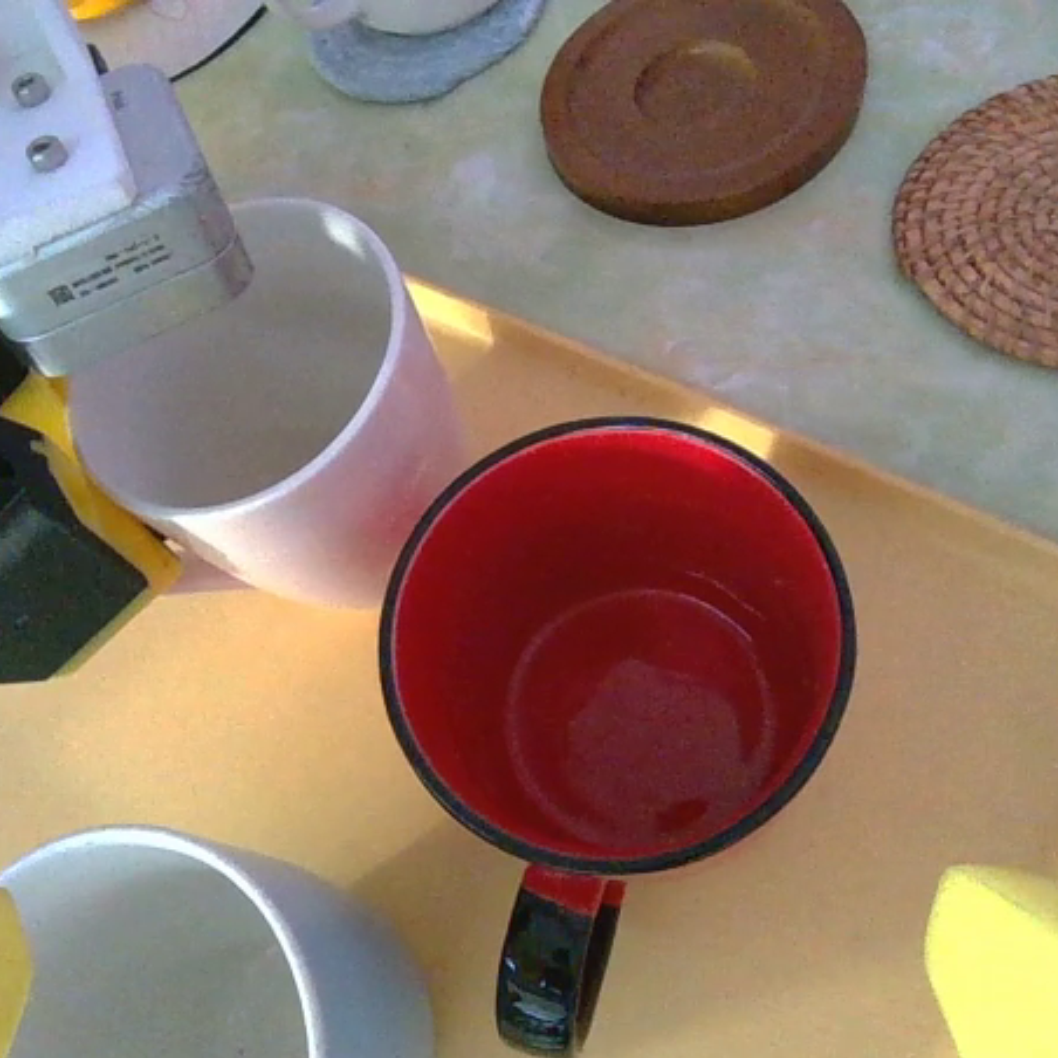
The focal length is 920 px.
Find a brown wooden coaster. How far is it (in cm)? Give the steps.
Location: (708, 99)
Endpoints: (539, 113), (857, 113)
Size in pixels = 857 - 539 = 318 px
Physical size: about 10.7 cm
Depth = focal length * physical size / size in pixels = 920 * 10.7 / 318 = 31.0 cm
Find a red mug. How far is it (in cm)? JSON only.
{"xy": [616, 635], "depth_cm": 24.9}
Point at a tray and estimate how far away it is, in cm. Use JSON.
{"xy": [1014, 705], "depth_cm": 22.2}
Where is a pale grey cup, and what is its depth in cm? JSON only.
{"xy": [174, 986], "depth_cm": 22.1}
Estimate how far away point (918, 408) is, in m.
0.261
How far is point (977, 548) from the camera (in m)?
0.236
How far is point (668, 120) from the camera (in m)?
0.315
